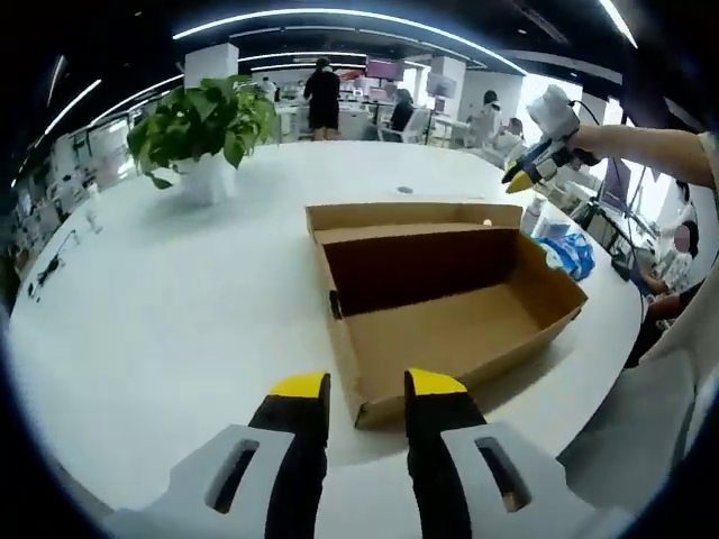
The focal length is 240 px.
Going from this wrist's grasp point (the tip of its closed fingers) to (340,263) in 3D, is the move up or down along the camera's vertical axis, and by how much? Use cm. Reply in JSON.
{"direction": "up", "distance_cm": 5.5}

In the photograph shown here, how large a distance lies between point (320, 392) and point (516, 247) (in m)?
0.342

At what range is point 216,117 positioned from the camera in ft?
1.023

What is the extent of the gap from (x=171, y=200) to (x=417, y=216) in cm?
64.4

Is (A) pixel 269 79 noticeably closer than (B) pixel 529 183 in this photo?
No

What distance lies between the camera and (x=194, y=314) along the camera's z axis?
238mm

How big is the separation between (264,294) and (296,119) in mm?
3042

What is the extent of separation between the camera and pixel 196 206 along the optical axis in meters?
0.442

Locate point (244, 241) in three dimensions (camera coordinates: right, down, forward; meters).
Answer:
(-0.206, -0.042, 0.355)

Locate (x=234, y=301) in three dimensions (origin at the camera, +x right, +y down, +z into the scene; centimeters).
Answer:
(-17.0, 4.3, 26.4)

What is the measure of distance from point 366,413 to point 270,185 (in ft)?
1.808

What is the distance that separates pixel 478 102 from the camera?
461.4 cm

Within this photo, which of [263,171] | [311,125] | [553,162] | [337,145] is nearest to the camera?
[553,162]

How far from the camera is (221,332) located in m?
0.228

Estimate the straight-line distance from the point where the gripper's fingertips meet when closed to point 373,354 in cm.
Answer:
11.7

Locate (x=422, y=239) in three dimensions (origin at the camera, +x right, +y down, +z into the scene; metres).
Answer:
(0.061, -0.031, 0.258)

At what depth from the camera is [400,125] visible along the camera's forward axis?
2.337 m

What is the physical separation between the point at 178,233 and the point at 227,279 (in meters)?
0.218

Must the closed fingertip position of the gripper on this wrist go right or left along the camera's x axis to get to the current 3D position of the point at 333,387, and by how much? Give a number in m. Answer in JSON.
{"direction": "left", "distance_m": 0.031}

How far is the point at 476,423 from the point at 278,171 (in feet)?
2.324

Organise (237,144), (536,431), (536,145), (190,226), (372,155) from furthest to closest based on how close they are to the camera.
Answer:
1. (372,155)
2. (190,226)
3. (237,144)
4. (536,145)
5. (536,431)

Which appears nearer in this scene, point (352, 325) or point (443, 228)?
point (352, 325)

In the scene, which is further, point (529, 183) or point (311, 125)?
point (311, 125)

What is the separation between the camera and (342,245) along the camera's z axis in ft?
0.754

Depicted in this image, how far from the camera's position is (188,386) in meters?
0.170

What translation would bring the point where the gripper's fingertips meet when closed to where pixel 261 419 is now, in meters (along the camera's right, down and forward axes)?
(-0.035, 0.003, -0.059)

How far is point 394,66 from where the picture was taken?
2.379 m
